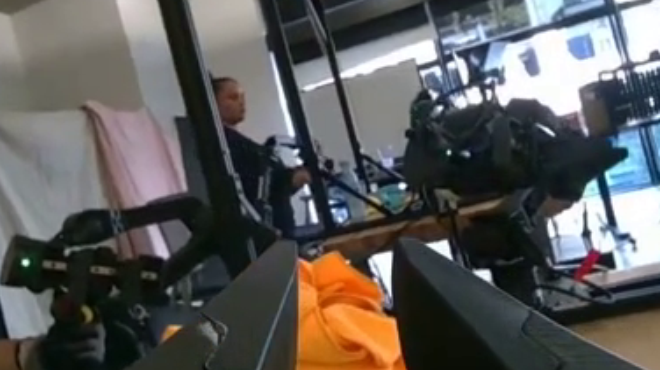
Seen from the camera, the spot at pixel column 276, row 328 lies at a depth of 0.07 metres.
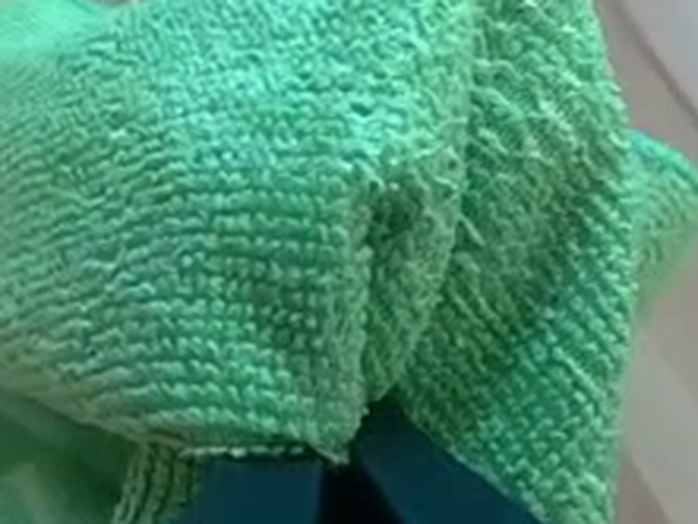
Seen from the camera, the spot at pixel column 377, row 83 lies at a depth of 0.10 metres.
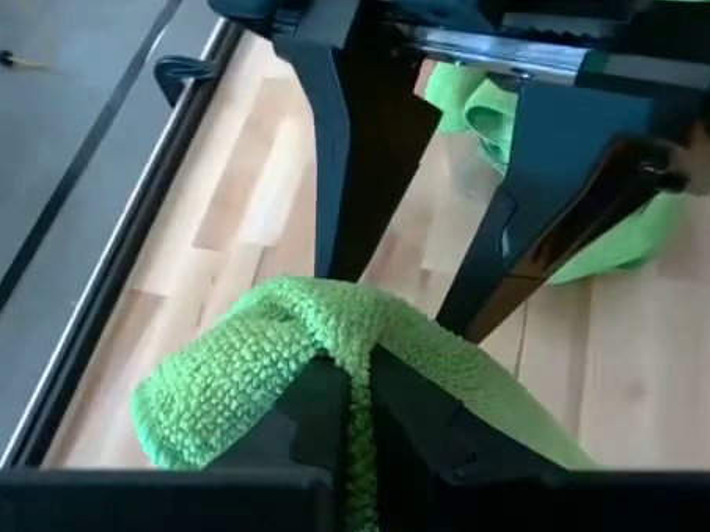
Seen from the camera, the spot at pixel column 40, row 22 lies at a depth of 2.24 metres.
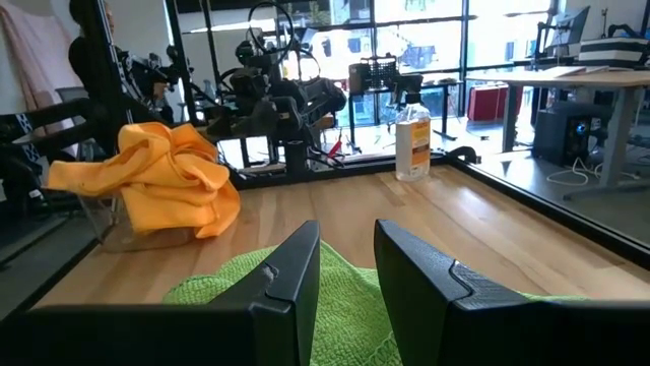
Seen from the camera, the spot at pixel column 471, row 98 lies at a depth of 4.91 metres.
